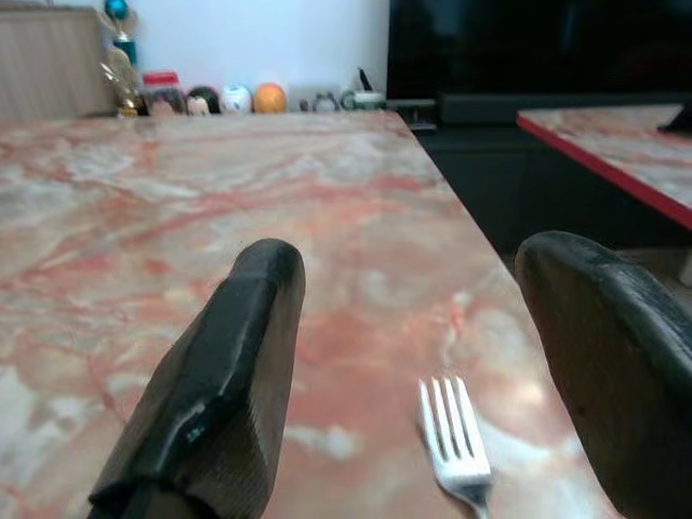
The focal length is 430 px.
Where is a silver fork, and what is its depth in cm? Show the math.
Pixel: (455, 450)
Edge pixels: (428, 456), (482, 441)
Size in the image = sqrt((482 - 428)^2 + (456 - 441)^2) = 56 px
True size ≈ 2.6 cm
Distance from the camera = focal length * true size / size in the image = 430 * 2.6 / 56 = 20.0 cm
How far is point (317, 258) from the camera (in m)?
0.35
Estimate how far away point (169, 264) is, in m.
0.35
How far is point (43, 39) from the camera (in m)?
1.03
